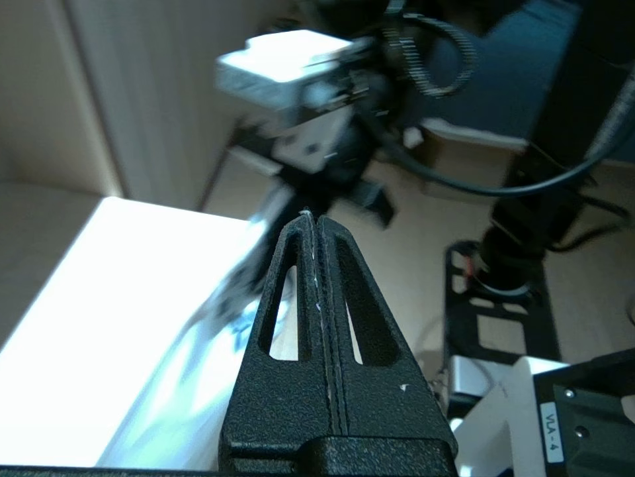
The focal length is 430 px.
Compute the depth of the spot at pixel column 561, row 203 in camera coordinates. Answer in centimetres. ~52.6 cm
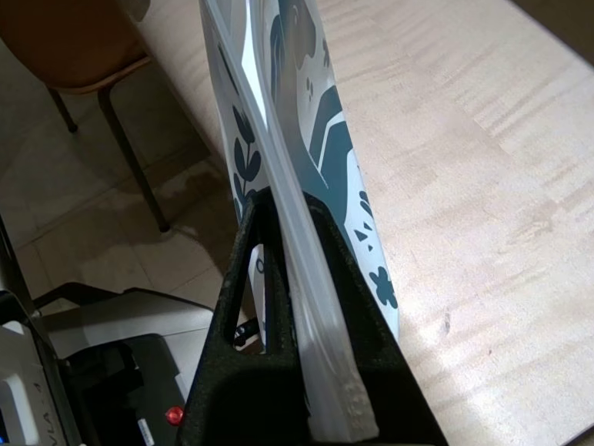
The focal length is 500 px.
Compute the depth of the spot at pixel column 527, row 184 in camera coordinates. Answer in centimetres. ~28.5 cm
